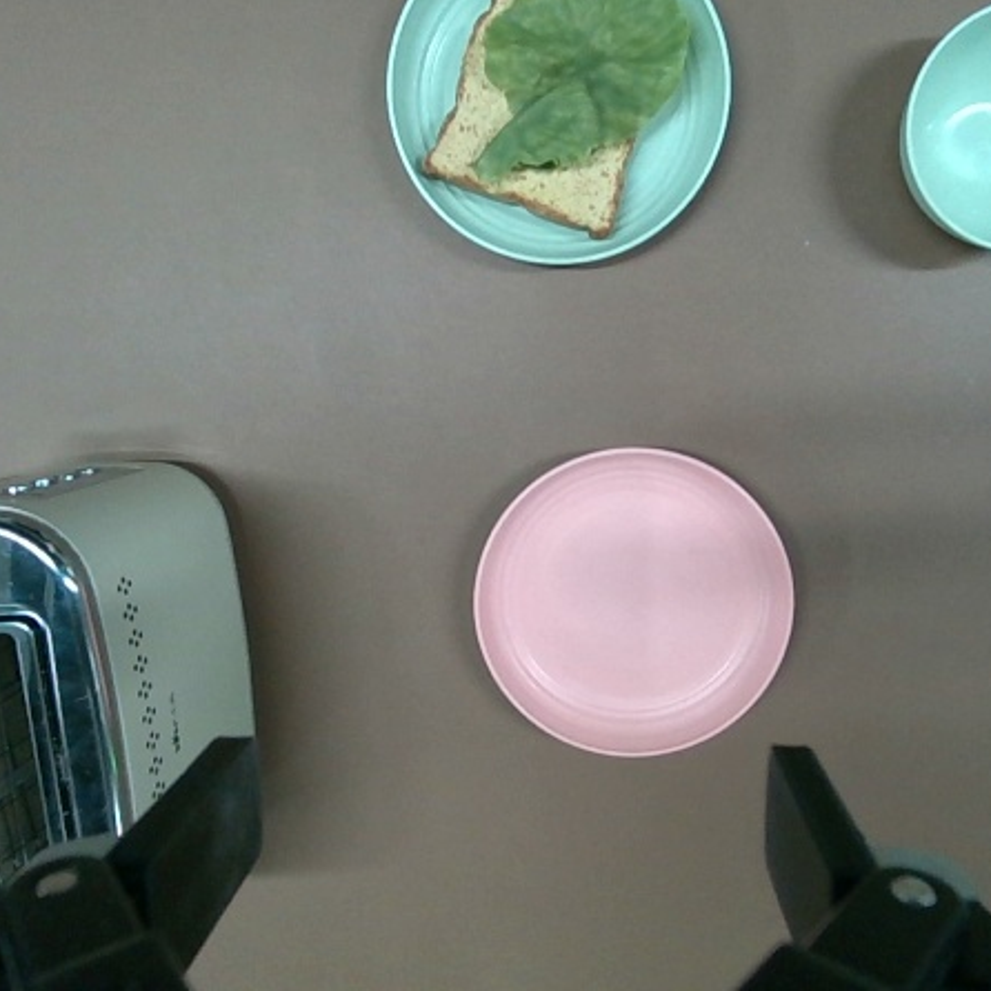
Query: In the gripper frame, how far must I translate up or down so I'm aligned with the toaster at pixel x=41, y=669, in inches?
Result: down 1.9 inches
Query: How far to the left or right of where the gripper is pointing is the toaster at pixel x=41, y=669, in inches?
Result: left 8.9 inches
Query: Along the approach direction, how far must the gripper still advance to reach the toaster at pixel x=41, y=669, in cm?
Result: around 21.5 centimetres
